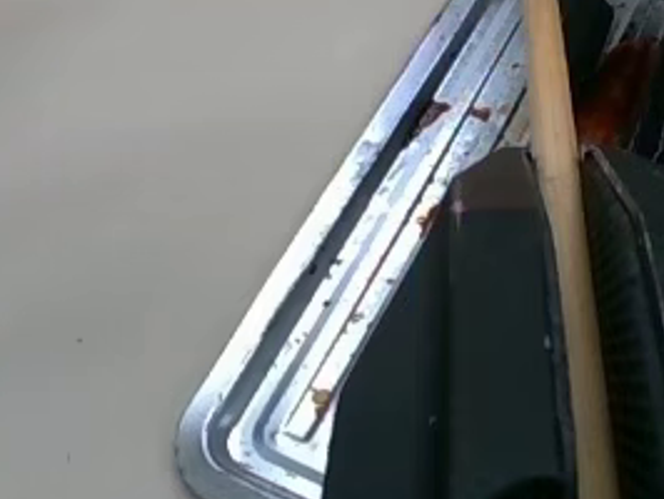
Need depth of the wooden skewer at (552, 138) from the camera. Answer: About 0.098m from the camera.
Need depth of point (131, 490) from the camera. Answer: About 0.252m from the camera.
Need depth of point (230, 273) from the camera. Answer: About 0.278m from the camera.
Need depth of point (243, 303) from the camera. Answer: About 0.273m from the camera.
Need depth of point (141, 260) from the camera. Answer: About 0.285m from the camera.
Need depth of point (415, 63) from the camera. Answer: About 0.301m from the camera.
